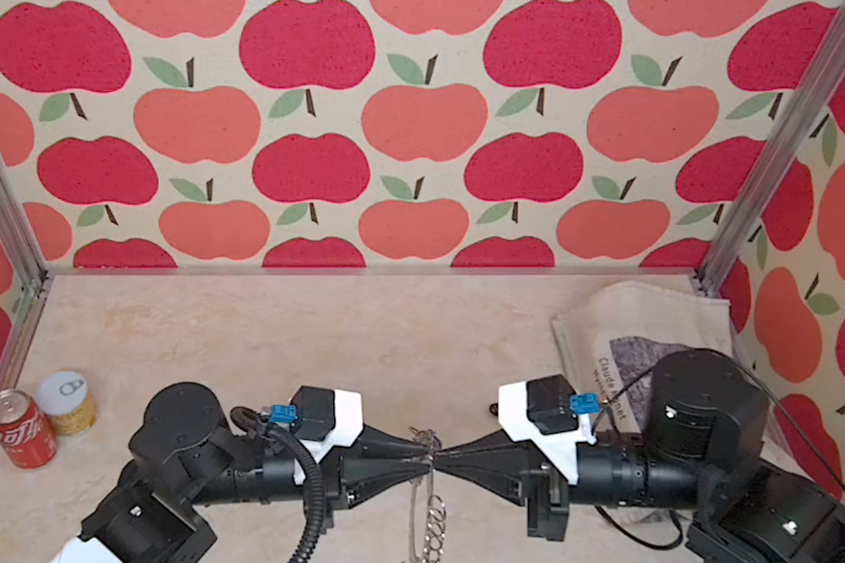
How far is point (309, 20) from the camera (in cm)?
96.1
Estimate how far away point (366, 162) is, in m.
1.127
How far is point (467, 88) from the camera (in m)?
1.035
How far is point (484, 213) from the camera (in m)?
1.201
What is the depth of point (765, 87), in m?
1.015
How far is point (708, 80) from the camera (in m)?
1.011
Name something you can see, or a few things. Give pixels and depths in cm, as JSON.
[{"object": "red soda can", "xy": [26, 434], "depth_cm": 93.1}, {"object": "yellow can white lid", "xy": [65, 396], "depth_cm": 101.2}]
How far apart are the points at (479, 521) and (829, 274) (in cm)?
59.1
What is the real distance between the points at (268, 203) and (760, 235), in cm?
79.8
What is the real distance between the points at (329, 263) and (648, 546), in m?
0.807
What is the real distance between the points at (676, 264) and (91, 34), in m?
1.004
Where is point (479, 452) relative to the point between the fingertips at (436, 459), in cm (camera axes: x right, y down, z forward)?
3.1, -0.9, -2.0
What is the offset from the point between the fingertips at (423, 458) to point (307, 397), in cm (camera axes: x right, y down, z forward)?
-9.7, -5.0, 0.2
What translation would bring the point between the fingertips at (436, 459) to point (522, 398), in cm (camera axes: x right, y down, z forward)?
4.5, -5.8, -9.6
